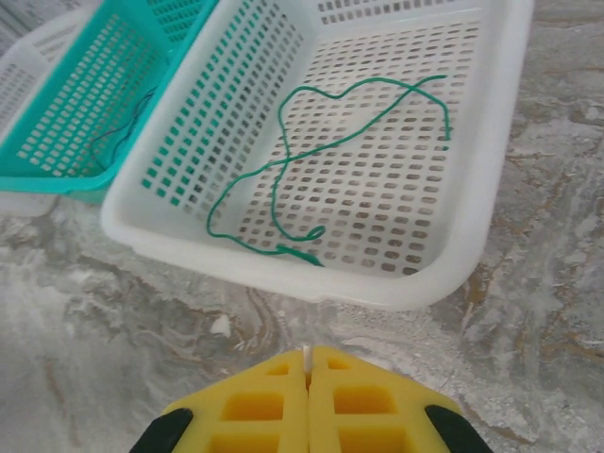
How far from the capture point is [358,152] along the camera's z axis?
0.321 meters

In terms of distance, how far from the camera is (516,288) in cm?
22.7

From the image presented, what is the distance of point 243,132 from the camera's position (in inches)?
14.18

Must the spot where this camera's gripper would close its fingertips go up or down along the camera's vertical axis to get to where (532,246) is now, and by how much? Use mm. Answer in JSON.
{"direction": "up", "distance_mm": 23}

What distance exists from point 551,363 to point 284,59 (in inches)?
14.15

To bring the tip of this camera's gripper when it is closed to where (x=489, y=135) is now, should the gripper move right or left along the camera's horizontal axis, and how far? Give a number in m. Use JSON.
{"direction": "right", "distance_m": 0.083}

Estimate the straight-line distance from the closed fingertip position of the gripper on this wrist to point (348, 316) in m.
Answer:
0.177

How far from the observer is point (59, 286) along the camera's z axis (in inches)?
17.08

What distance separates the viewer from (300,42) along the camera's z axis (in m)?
0.413

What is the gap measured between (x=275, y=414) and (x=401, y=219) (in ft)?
0.738

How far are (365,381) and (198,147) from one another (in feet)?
0.967

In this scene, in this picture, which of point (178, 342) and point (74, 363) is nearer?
point (178, 342)

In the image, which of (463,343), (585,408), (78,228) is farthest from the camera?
(78,228)

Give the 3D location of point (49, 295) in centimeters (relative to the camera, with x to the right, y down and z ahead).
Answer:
(-30.2, 8.2, 43.4)

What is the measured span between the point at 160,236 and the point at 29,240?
40.8cm

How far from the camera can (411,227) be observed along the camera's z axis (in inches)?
10.58

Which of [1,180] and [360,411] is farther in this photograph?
[1,180]

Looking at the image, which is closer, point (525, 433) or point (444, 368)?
point (525, 433)

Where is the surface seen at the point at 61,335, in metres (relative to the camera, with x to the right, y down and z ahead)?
(-0.259, 0.117, 0.392)

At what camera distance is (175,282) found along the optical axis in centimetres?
35.5

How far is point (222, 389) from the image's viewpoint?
0.070 metres

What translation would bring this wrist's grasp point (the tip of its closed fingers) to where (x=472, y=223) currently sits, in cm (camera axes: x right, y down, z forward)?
(6.8, -3.7, 5.7)

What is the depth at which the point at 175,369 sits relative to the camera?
0.309 m

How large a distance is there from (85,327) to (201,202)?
0.194 m

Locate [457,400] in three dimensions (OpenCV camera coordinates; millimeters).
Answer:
(90, 101, 213)

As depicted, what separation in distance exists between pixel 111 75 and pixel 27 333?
0.357 metres

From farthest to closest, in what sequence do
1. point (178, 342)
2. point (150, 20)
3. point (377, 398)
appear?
point (150, 20), point (178, 342), point (377, 398)
